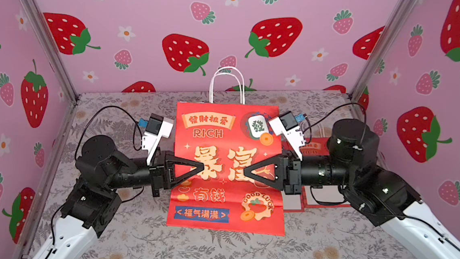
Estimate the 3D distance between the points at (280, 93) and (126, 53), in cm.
65.4
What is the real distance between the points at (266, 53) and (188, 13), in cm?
33.6
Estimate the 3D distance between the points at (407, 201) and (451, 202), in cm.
48.3
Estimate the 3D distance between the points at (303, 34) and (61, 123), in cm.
99.4
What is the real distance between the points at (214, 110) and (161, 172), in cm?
16.6
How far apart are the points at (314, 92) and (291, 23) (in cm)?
35.6
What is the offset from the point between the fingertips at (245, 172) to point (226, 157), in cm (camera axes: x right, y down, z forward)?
-3.7, -3.0, -0.3
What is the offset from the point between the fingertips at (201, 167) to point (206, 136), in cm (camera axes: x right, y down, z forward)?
0.9, -6.2, -1.1
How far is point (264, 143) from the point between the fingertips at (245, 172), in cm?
6.8
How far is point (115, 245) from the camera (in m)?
0.86
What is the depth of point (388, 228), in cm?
47.0
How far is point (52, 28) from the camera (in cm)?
103.2
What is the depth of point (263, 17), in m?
1.01
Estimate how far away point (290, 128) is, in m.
0.55
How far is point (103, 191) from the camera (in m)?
0.54
